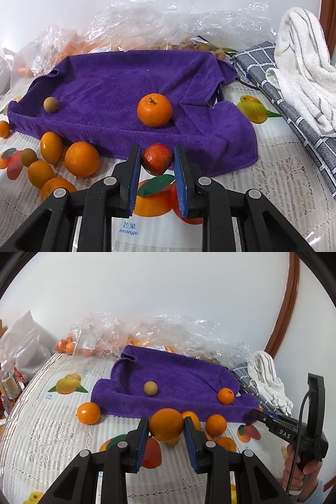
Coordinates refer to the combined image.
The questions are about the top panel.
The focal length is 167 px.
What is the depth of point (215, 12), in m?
0.258
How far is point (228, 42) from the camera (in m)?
0.302
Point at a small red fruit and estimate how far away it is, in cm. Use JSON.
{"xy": [157, 159], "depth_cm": 10.4}
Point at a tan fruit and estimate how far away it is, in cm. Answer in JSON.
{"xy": [28, 157], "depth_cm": 16.2}
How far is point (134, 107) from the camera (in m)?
0.236
